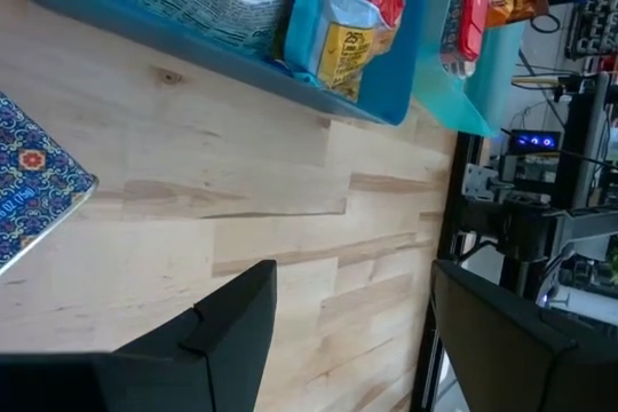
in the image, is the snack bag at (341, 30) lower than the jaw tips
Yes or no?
No.
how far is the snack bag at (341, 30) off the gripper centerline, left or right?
Approximately 0.2cm to the left.
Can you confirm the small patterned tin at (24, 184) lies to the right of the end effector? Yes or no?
No.
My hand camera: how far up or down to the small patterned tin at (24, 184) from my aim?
That's 1.8cm up, gripper frame.
